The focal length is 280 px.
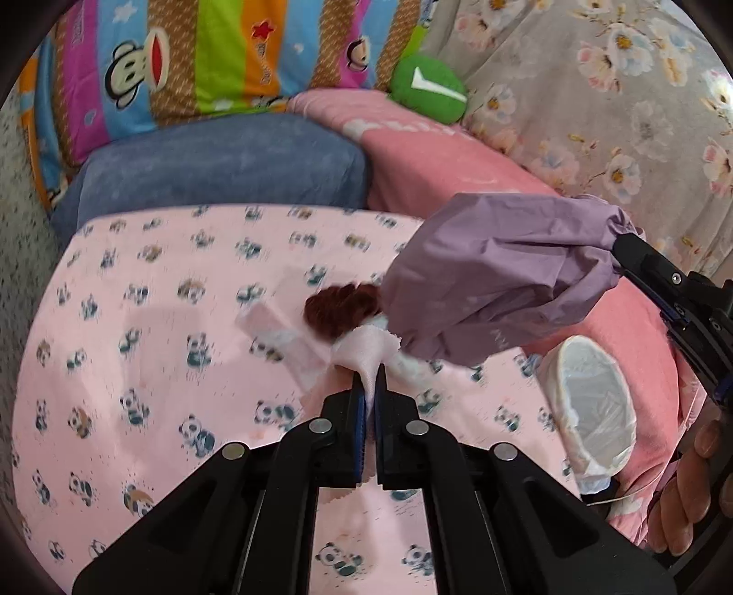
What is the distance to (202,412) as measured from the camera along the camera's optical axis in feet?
0.626

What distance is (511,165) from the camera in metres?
0.859

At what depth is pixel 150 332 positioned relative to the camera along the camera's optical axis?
21.5cm

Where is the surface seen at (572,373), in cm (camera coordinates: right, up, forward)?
(38.1, -14.1, 42.7)

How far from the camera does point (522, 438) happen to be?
256 mm

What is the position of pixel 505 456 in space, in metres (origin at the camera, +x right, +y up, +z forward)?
(0.036, -0.043, 0.062)

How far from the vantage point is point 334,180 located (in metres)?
0.639

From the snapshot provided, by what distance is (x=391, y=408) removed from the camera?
90 mm

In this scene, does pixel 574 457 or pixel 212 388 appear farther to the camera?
pixel 574 457

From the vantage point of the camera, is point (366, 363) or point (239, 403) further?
point (239, 403)

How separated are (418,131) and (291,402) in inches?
31.66

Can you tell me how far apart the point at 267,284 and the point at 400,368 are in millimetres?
167

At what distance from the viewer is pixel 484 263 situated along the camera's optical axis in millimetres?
117

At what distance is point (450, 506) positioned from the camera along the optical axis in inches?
1.89

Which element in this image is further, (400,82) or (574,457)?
(400,82)

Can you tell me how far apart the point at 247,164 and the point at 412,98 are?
81.1 cm

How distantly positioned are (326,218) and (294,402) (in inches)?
10.73

